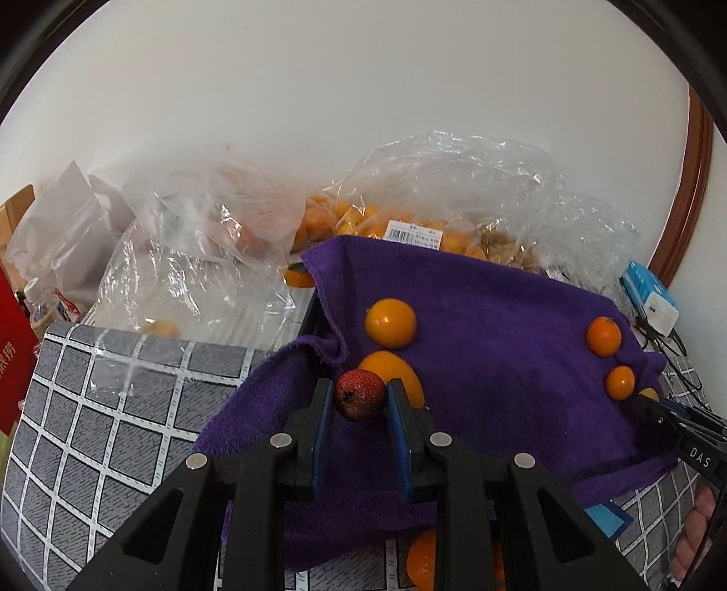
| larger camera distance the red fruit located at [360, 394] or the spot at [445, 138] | The spot at [445, 138]. |
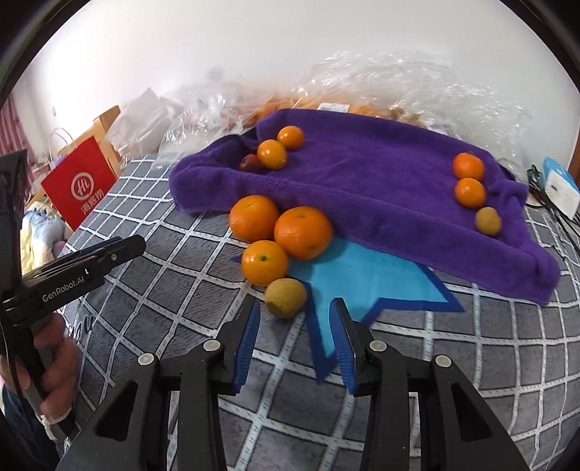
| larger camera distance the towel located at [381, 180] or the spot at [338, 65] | The spot at [338, 65]. |
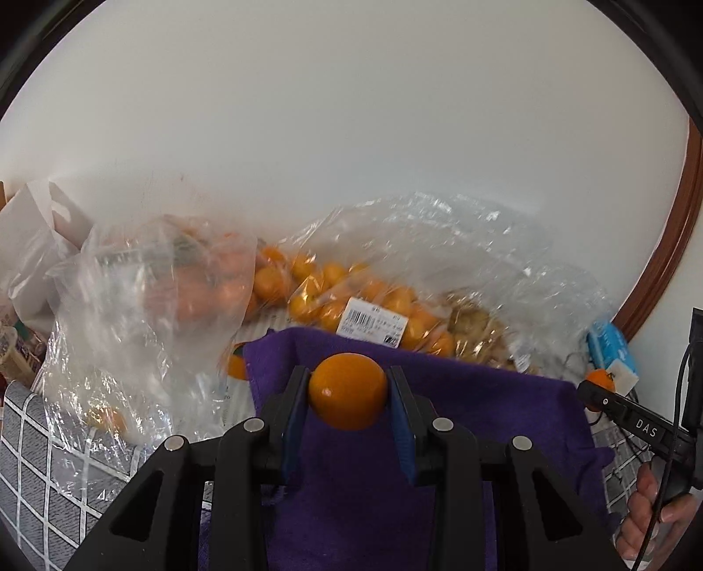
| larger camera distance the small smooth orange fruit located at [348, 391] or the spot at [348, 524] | The spot at [348, 524]. |
